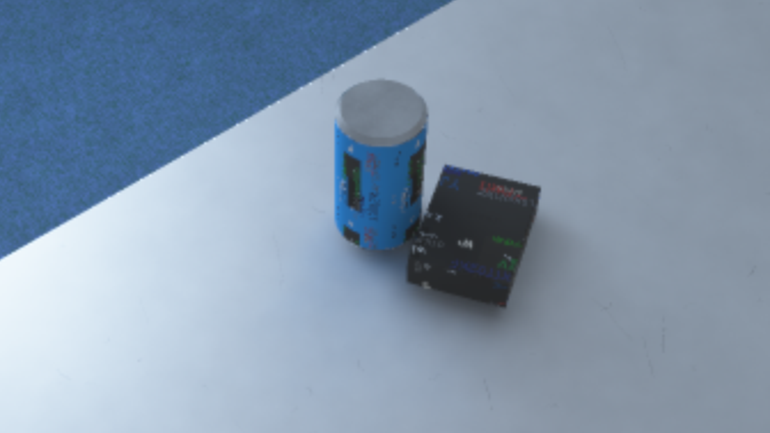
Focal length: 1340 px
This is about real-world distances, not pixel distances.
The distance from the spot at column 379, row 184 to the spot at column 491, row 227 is 3.8 in.
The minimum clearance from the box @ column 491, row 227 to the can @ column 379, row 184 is 0.2 in.
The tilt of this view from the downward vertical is 41°.
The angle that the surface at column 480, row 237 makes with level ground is 0°.
